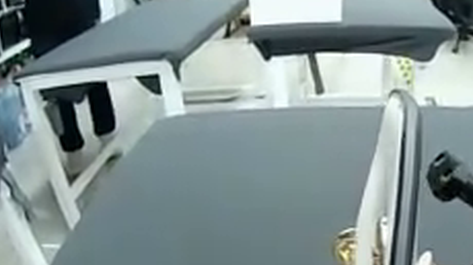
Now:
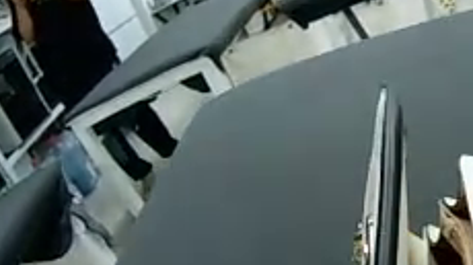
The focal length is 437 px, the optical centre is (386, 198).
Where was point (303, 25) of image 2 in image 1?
[265, 55]
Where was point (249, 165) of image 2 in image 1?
[196, 206]
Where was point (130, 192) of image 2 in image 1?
[55, 161]
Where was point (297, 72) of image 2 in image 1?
[255, 119]
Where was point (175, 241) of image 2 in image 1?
[115, 262]
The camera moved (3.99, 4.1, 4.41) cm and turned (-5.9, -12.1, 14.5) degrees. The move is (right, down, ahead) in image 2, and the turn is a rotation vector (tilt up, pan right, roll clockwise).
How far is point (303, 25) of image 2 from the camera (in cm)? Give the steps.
In image 1: (265, 55)
Lens distortion: too large to triangulate
Depth by eye ≈ 142.9 cm
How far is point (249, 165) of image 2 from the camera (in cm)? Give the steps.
In image 1: (196, 206)
Lens distortion: too large to triangulate
Depth by eye ≈ 50.0 cm
